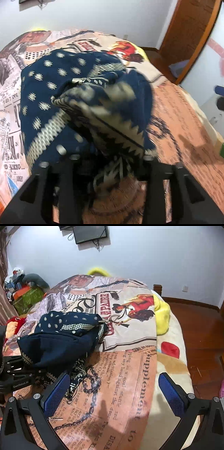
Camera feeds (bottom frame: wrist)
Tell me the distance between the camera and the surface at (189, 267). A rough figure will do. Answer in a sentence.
The camera sees the surface at (189, 267) at a depth of 88 centimeters.
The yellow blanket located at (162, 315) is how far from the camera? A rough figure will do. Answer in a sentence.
The distance between the lens and the yellow blanket located at (162, 315) is 35 centimeters.
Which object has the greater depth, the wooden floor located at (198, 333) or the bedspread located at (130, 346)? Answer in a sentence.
Seen from the camera, of the wooden floor located at (198, 333) and the bedspread located at (130, 346) the further one is the wooden floor.
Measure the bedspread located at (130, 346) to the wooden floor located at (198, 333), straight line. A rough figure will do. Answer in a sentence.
The distance from the bedspread located at (130, 346) to the wooden floor located at (198, 333) is 116 centimeters.
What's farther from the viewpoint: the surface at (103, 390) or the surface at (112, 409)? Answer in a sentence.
For the surface at (103, 390) versus the surface at (112, 409), the deeper object is the surface at (103, 390).
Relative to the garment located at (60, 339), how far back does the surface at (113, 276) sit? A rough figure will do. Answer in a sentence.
Measured from the camera, the surface at (113, 276) sits behind the garment located at (60, 339) by 105 centimeters.
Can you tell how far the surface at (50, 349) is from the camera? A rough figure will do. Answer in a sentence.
The surface at (50, 349) lies at roughly 19 centimeters from the camera.
